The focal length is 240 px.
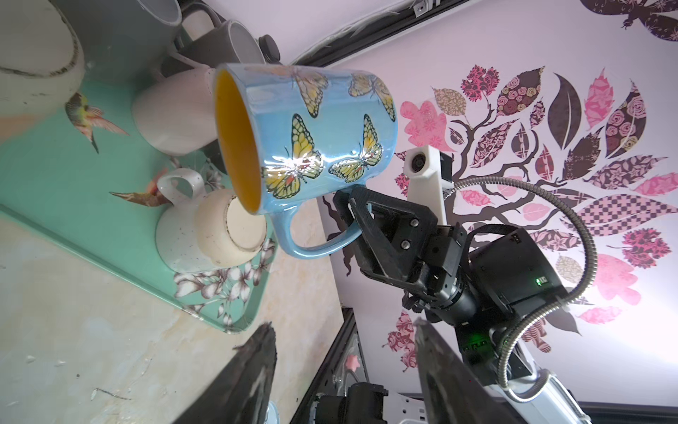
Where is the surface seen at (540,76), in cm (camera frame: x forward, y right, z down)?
(57.2, 47.8, -28.4)

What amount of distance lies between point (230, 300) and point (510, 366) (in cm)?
36.2

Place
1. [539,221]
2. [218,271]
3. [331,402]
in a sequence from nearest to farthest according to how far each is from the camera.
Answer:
1. [331,402]
2. [218,271]
3. [539,221]

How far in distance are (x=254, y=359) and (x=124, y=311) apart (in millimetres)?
257

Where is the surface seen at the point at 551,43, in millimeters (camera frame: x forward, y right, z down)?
(560, 496, -351)

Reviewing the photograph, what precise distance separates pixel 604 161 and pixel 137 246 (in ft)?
2.91

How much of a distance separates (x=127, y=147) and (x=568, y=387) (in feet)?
3.36

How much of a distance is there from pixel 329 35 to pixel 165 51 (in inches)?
20.99

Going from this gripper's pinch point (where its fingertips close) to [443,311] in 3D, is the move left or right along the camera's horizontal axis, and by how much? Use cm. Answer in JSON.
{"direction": "right", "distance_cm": 10.7}

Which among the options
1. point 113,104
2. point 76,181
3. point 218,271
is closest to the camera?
point 76,181

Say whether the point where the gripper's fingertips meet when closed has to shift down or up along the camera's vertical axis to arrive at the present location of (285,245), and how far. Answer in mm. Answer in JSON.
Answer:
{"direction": "up", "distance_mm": 23}

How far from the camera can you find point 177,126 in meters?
0.27

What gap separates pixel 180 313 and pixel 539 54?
860mm

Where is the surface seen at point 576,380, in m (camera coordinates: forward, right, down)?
(0.601, 0.594, 0.427)

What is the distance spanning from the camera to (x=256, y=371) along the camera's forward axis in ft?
0.25

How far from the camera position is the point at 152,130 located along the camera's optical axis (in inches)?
10.81

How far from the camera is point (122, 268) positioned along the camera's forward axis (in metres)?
0.24

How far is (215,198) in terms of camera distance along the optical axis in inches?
10.31

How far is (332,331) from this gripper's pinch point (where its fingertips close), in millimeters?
599

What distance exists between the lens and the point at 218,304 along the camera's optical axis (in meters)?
0.33

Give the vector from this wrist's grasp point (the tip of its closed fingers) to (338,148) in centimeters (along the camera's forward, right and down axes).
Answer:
(5.8, -0.2, -8.3)

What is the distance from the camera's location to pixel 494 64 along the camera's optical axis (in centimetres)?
59.9

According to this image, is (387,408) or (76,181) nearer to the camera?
(76,181)

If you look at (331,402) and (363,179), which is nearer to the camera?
(331,402)

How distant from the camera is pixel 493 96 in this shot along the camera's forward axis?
0.61 m

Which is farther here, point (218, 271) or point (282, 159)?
point (218, 271)

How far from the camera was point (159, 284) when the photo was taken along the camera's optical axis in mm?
267
